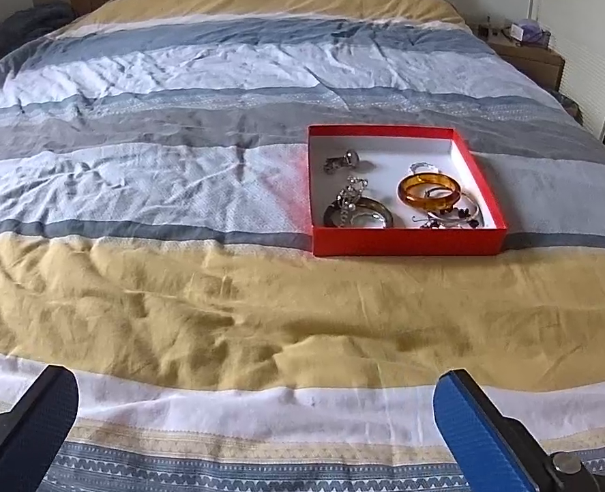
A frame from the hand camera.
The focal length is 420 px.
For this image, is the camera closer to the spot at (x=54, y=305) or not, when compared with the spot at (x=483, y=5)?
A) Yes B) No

A

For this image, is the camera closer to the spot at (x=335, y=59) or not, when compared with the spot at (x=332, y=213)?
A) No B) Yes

A

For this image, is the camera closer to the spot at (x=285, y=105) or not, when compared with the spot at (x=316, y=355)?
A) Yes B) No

B

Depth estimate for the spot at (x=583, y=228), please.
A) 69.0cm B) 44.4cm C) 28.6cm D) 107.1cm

B

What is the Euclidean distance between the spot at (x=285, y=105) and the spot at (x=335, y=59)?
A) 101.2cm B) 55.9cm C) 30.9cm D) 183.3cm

C

